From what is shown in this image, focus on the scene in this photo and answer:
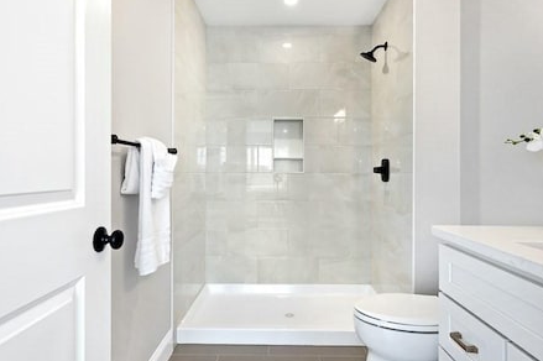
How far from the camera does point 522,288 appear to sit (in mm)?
933

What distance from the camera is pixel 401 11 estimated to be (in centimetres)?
268

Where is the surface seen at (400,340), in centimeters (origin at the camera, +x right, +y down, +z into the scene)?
(57, 71, 176)

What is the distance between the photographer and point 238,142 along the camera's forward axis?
3.61 m

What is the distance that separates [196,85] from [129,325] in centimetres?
196

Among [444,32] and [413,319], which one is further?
[444,32]

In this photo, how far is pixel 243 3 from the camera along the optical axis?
10.1 feet

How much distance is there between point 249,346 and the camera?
262 centimetres

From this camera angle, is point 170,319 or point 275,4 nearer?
point 170,319

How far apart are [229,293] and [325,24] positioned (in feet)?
8.35

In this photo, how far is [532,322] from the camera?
2.93 ft

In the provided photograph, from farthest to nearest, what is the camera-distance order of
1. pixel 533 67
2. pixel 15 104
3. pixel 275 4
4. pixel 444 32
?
pixel 275 4 > pixel 444 32 > pixel 533 67 > pixel 15 104

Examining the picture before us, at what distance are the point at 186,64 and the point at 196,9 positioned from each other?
0.61m

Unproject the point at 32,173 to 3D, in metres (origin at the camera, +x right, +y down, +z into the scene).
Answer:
(-0.44, -0.01, 0.73)

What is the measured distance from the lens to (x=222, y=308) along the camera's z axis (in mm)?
3205

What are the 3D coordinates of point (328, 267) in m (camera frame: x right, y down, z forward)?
(0.52, 0.79, 3.59)

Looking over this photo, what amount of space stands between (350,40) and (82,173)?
10.3ft

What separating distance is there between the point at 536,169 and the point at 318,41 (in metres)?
2.32

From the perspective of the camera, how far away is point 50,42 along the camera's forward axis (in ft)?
2.52

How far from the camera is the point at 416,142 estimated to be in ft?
7.94

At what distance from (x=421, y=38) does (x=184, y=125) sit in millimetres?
1644

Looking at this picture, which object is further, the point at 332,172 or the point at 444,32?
the point at 332,172

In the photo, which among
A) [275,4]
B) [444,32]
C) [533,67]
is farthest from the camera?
[275,4]
